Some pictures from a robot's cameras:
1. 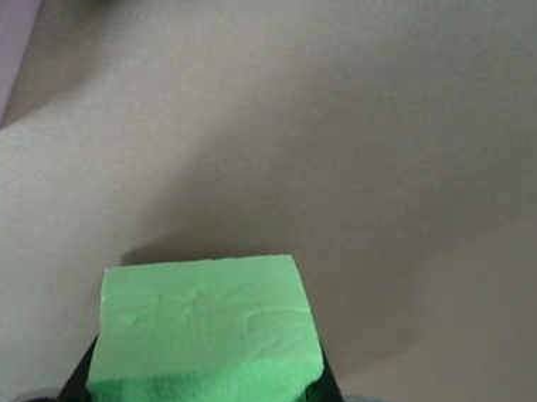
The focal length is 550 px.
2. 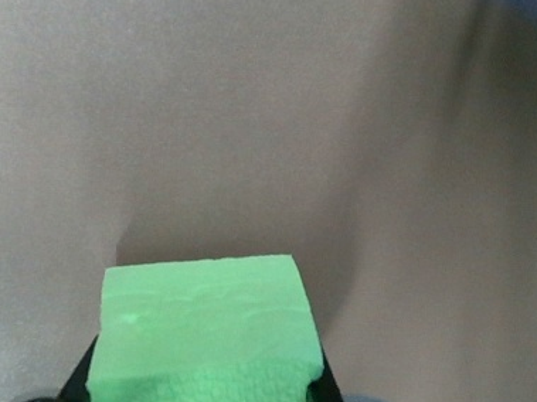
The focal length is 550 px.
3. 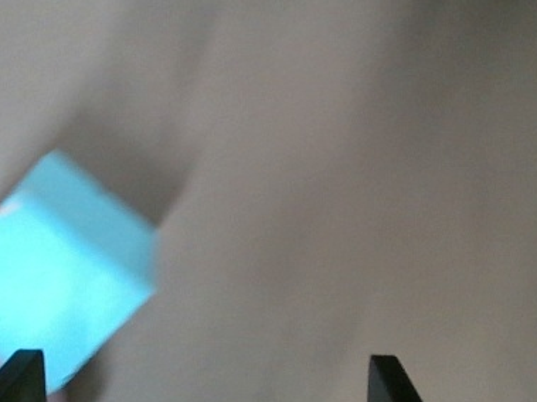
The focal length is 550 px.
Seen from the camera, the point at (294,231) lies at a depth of 272mm.
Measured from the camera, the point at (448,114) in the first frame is 180mm away.
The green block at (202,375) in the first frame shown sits 130mm from the camera.
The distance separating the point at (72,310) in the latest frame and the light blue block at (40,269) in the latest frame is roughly 20mm.
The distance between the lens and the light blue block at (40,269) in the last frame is 194mm.
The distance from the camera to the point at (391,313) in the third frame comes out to 296mm.
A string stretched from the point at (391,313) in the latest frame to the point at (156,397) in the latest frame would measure 131mm.
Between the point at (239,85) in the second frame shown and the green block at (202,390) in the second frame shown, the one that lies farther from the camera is the point at (239,85) in the second frame shown.
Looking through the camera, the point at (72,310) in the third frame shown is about 201mm away.
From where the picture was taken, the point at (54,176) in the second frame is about 171mm away.
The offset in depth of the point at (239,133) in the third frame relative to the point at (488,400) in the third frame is -76mm.
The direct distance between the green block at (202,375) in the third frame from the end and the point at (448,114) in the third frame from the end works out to 113mm.
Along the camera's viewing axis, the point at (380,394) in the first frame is 209mm out.
